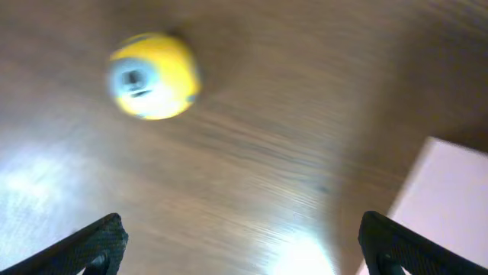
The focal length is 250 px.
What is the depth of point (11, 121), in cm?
21.5
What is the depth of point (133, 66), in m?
0.151
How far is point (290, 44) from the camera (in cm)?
20.3
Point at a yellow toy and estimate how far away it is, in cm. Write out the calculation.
Location: (155, 84)
Opposite edges: (109, 76), (198, 76)
Size in the image = 198 - 109 = 89 px
Actual size ≈ 5.8 cm
Distance from the camera = focal length × actual size / size in the image = 250 × 5.8 / 89 = 16.3 cm
